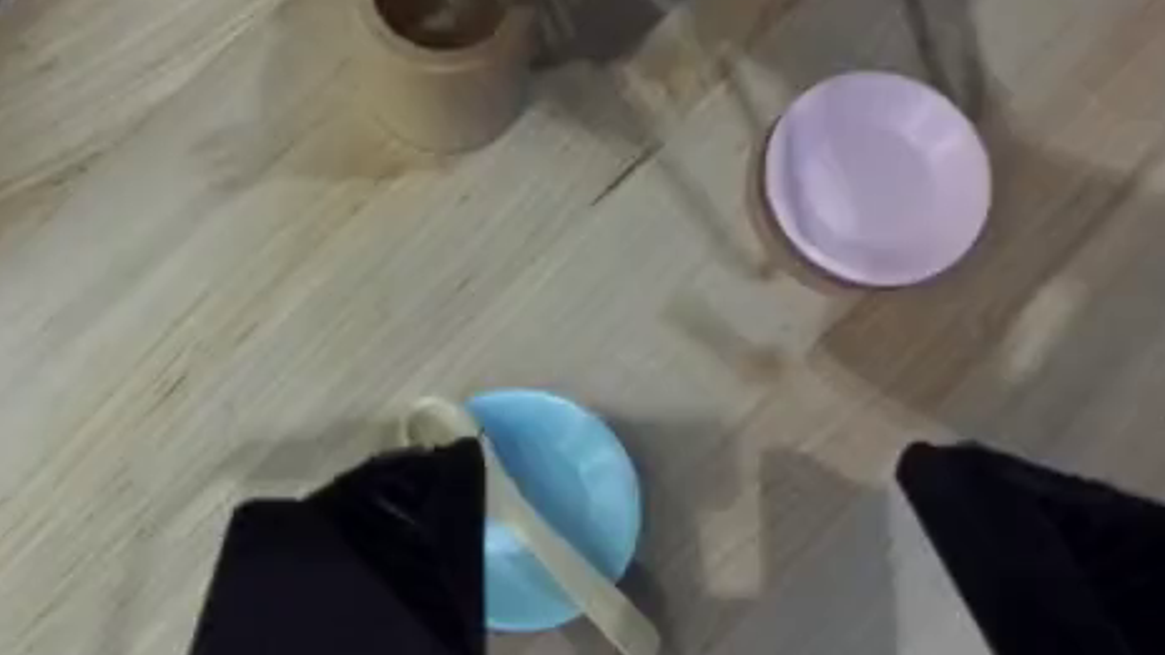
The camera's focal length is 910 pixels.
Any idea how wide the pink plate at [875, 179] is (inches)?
3.1 in
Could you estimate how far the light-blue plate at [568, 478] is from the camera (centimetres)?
30.6 cm
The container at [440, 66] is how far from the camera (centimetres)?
27.5 cm
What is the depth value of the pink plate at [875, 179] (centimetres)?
32.9 cm
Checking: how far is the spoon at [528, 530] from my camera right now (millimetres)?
290 mm
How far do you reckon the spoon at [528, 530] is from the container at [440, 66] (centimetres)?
14.5 cm
